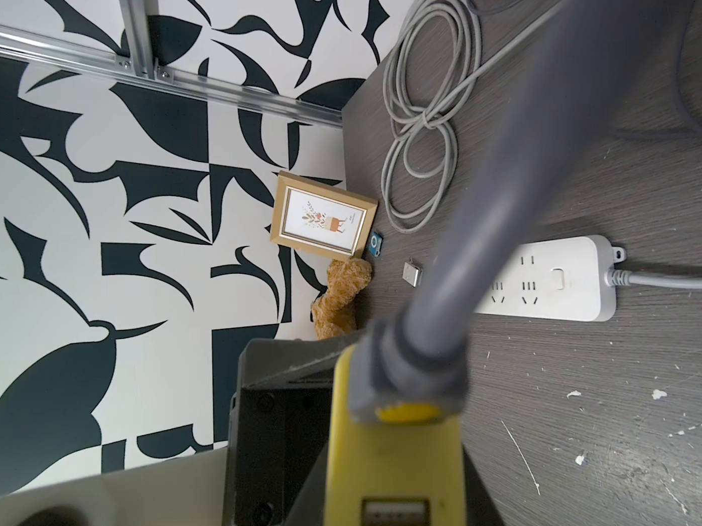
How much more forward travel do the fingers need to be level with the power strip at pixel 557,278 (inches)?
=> 8.8 in
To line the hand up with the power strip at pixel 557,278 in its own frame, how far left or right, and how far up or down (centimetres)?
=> right by 15.4 cm, then down by 6.9 cm
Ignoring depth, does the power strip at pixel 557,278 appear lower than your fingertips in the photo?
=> no
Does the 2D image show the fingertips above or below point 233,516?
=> above
